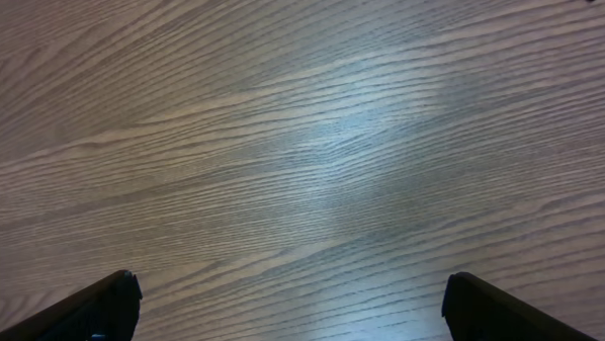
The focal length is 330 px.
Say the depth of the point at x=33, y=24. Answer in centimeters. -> 37.3 centimeters
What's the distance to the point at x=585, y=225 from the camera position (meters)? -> 0.275 meters
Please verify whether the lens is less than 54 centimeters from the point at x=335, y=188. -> yes
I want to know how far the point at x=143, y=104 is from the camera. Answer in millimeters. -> 348 millimeters
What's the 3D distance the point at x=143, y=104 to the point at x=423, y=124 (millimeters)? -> 287 millimeters
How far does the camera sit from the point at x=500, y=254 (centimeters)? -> 28.7 centimeters
